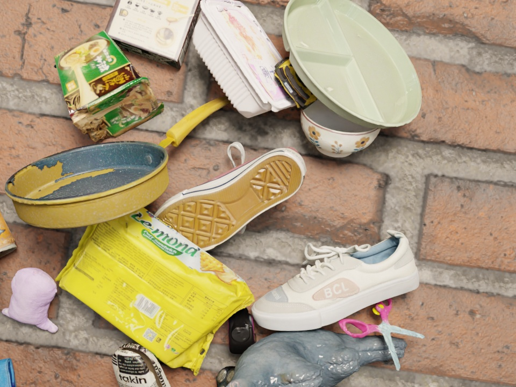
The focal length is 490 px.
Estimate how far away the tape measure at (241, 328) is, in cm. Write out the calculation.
Endpoints: (239, 310), (242, 353)
Real span ≈ 6.1 cm
Span in the image = √((242 - 239)² + (353 - 310)²) = 43 px
Depth = focal length × real span / span in the image = 490 × 6.1 / 43 = 69.5 cm
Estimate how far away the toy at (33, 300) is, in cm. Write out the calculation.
Endpoints: (39, 268), (39, 328)
Real span ≈ 8.3 cm
Span in the image = 328 - 268 = 60 px
Depth = focal length × real span / span in the image = 490 × 8.3 / 60 = 67.8 cm
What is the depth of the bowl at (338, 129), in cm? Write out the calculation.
Endpoints: (301, 110), (371, 143)
Real span ≈ 11.0 cm
Span in the image = √((371 - 301)² + (143 - 110)²) = 77 px
Depth = focal length × real span / span in the image = 490 × 11.0 / 77 = 70.0 cm
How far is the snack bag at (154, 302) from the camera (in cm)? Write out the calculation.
Endpoints: (84, 232), (217, 330)
Real span ≈ 22.4 cm
Span in the image = √((217 - 84)² + (330 - 232)²) = 165 px
Depth = focal length × real span / span in the image = 490 × 22.4 / 165 = 66.5 cm
